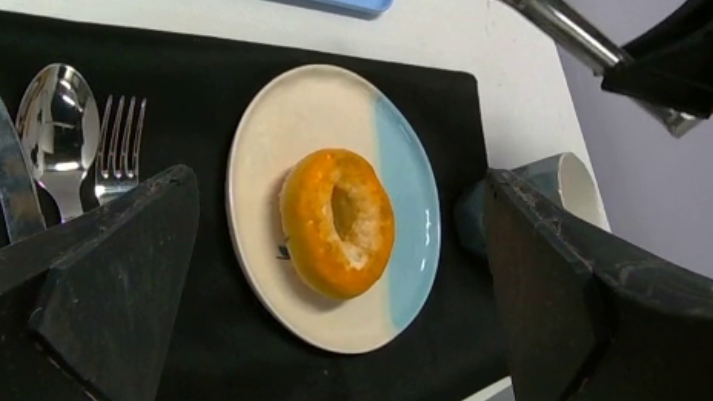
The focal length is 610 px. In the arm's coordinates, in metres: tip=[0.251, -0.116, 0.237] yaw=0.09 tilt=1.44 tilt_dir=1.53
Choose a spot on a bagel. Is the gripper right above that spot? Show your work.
Bagel: at (337, 215)
Going straight down, the gripper lands at: (20, 301)
Error right in the image ≈ 0.173 m
Error up in the image ≈ 0.078 m
Image right, in the arm's axes = (cos(yaw), sin(yaw)) = (cos(0.09), sin(0.09)) = (0.996, 0.090)
Image up, in the arm's axes = (-sin(yaw), cos(yaw)) = (-0.090, 0.996)
Move = error right × image right + error up × image up = 0.173 × (0.996, 0.090) + 0.078 × (-0.090, 0.996) = (0.165, 0.093) m
Goal = tip + move = (0.251, -0.116) + (0.165, 0.093) = (0.416, -0.023) m
Length of the move = √(0.165² + 0.093²) = 0.189 m
Lined up (within 0.02 m)? 0.189 ≥ 0.02, so no
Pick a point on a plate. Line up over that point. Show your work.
Plate: at (317, 106)
Going straight down, the gripper lands at: (20, 301)
Error right in the image ≈ 0.166 m
Error up in the image ≈ 0.166 m
Image right, in the arm's axes = (cos(yaw), sin(yaw)) = (cos(0.09), sin(0.09)) = (0.996, 0.090)
Image up, in the arm's axes = (-sin(yaw), cos(yaw)) = (-0.090, 0.996)
Move = error right × image right + error up × image up = 0.166 × (0.996, 0.090) + 0.166 × (-0.090, 0.996) = (0.150, 0.180) m
Goal = tip + move = (0.251, -0.116) + (0.150, 0.180) = (0.401, 0.064) m
Length of the move = √(0.150² + 0.180²) = 0.234 m
Lined up already (within 0.02 m)? 0.234 ≥ 0.02, so no
